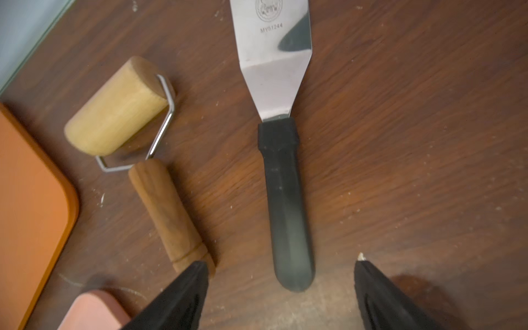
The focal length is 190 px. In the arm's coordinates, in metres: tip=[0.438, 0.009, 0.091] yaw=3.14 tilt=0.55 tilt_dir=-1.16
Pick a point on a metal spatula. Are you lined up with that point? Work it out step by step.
Metal spatula: pixel (285, 200)
Where the gripper would land: (284, 237)
Gap right in the image ≈ 0.001 m
Gap up in the image ≈ 0.028 m
Image right, in the arm's axes = (cos(yaw), sin(yaw)) = (cos(3.14), sin(3.14)) = (-1.000, 0.002)
Image up, in the arm's axes = (-sin(yaw), cos(yaw)) = (-0.002, -1.000)
Move = gap right × image right + gap up × image up = 0.001 × (-1.000, 0.002) + 0.028 × (-0.002, -1.000) = (-0.001, -0.028) m
Goal = tip + move = (0.438, 0.009) + (-0.001, -0.028) = (0.437, -0.019) m
Distance to move = √((-0.001)² + (-0.028)²) = 0.028 m
Lined up (within 0.02 m)? 0.028 ≥ 0.02, so no
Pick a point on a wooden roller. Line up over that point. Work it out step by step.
Wooden roller: pixel (120, 109)
Where the gripper would land: (284, 237)
Gap right in the image ≈ -0.137 m
Gap up in the image ≈ 0.097 m
Image right, in the arm's axes = (cos(yaw), sin(yaw)) = (cos(3.14), sin(3.14)) = (-1.000, 0.002)
Image up, in the arm's axes = (-sin(yaw), cos(yaw)) = (-0.002, -1.000)
Move = gap right × image right + gap up × image up = -0.137 × (-1.000, 0.002) + 0.097 × (-0.002, -1.000) = (0.137, -0.097) m
Goal = tip + move = (0.438, 0.009) + (0.137, -0.097) = (0.575, -0.088) m
Distance to move = √(0.137² + (-0.097)²) = 0.168 m
Lined up to begin with (within 0.02 m)? 0.168 ≥ 0.02, so no
